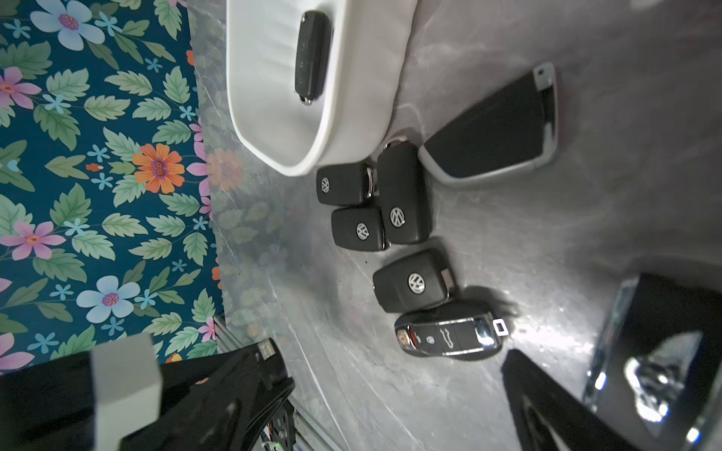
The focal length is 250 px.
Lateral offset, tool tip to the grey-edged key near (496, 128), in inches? Right 2.4in
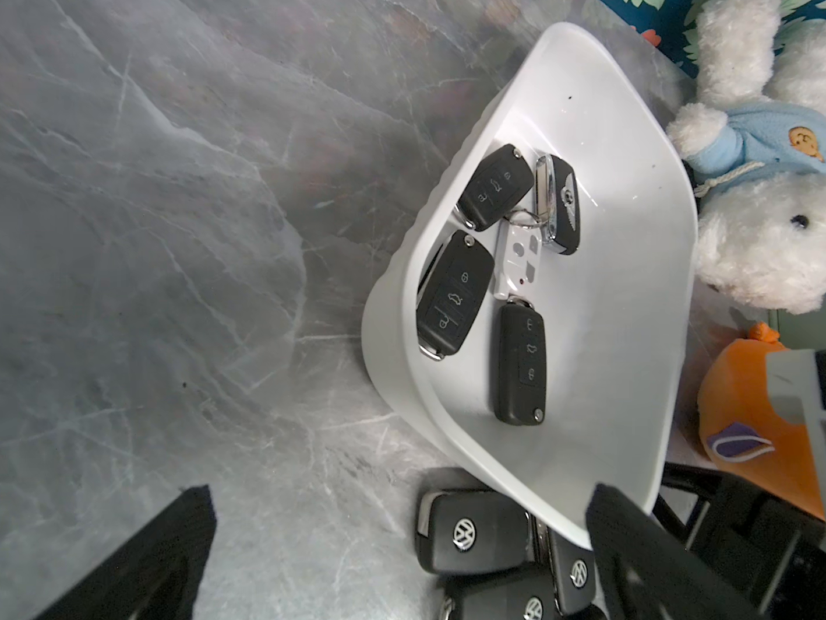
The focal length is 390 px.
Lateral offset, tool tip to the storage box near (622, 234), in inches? Right 6.3in
